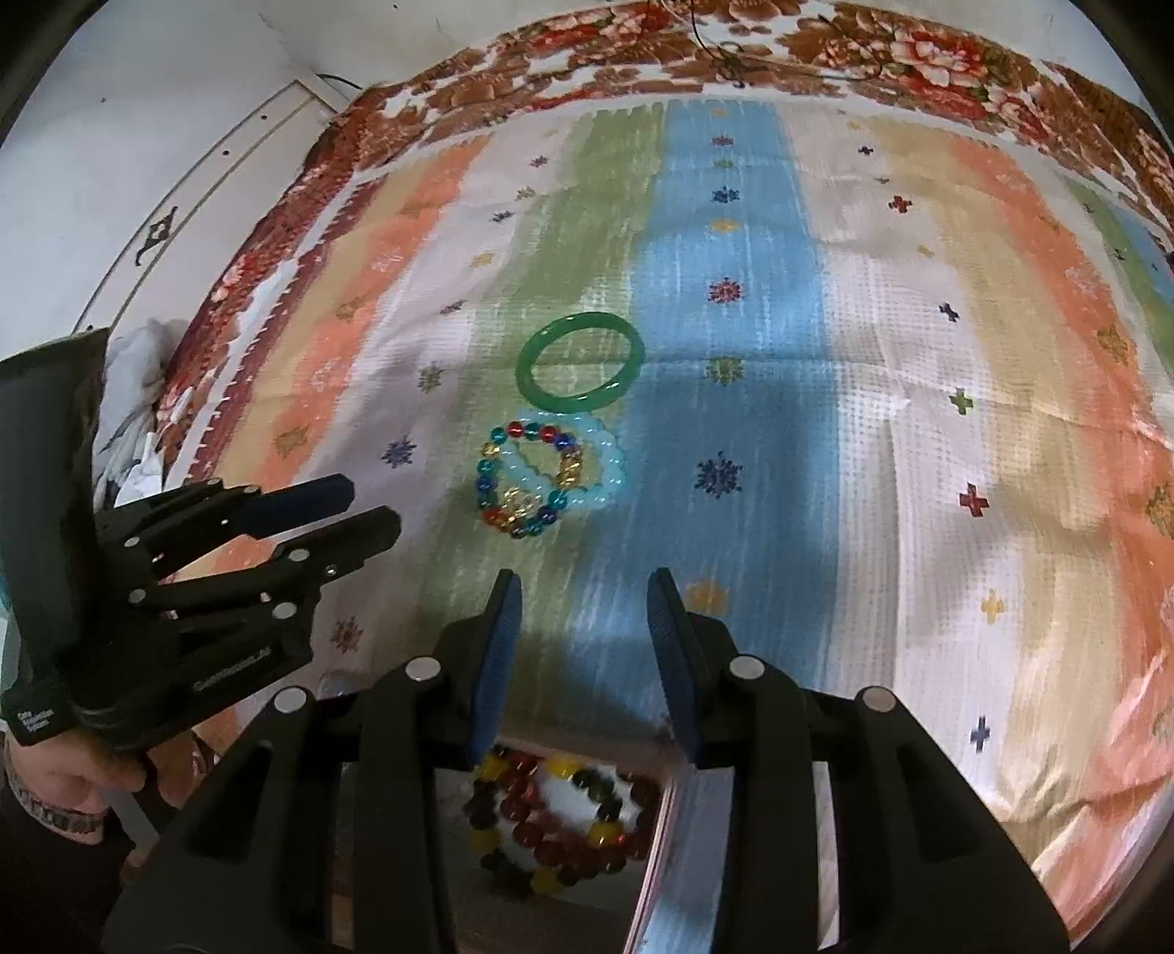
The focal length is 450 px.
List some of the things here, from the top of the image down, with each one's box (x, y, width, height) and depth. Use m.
- green bangle: [516, 312, 129, 101]; 0.240 m
- colorful beaded bracelet: [475, 420, 107, 119]; 0.229 m
- colorful beaded bracelet: [464, 747, 196, 150]; 0.167 m

